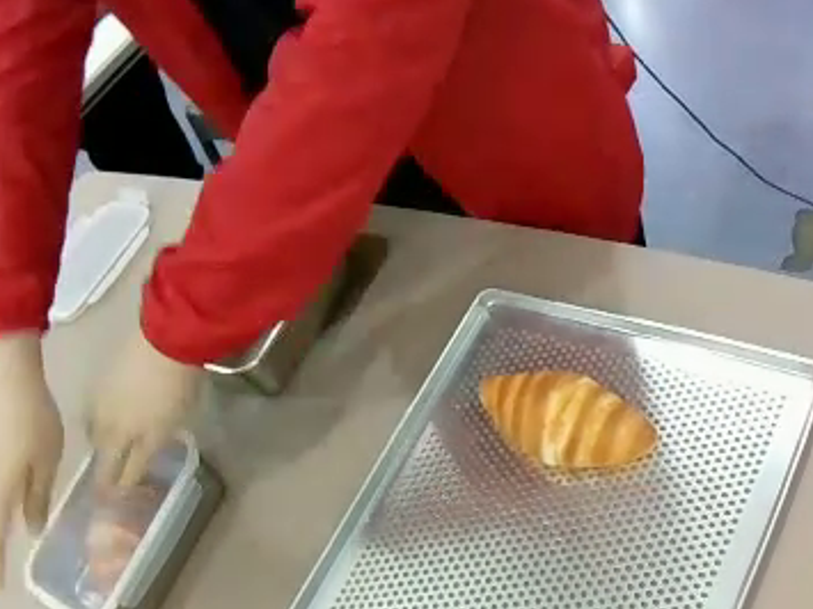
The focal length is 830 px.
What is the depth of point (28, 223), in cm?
61.0
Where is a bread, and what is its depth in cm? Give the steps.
Position in the image: (557, 417)
Edges: (493, 421), (649, 421)
Size in the image = 649 − 493 = 156 px
True size ≈ 11.7 cm
Depth = focal length × true size ÷ size in the image = 830 × 11.7 ÷ 156 = 62.2 cm
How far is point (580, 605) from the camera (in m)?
0.555
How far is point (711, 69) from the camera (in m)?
2.092
